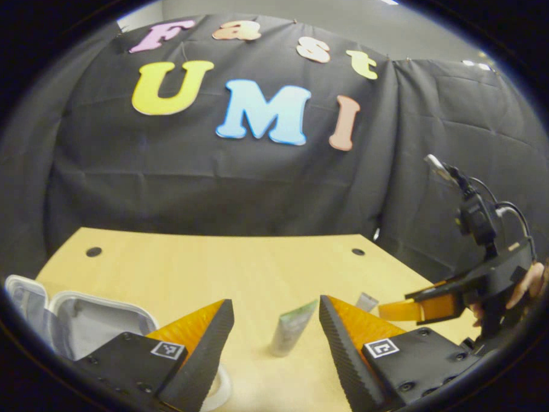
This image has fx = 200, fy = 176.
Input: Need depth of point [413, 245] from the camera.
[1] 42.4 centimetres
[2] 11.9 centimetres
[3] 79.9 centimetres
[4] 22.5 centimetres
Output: 3
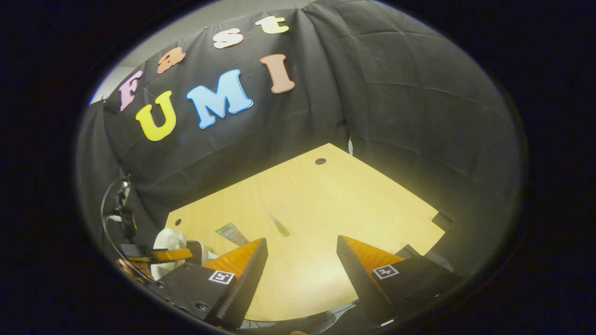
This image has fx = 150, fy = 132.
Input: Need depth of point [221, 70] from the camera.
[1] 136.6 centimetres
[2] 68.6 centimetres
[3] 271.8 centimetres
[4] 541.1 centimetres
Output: 2
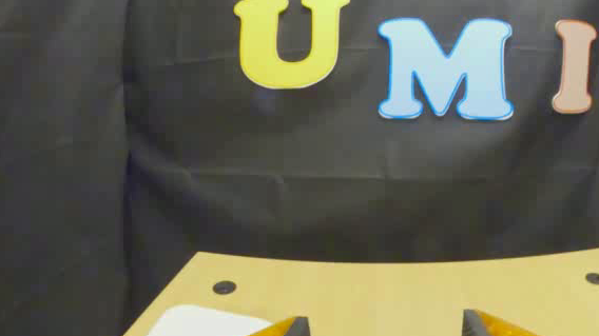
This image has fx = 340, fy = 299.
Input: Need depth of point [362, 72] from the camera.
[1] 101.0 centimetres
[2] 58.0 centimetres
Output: 1
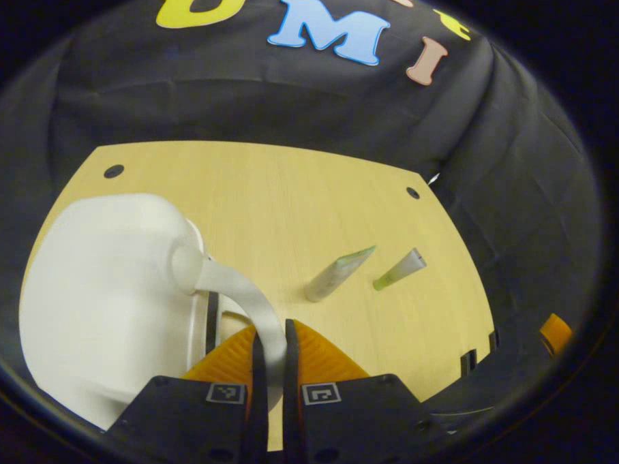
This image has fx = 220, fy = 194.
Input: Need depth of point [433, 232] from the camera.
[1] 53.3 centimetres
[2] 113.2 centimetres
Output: 1
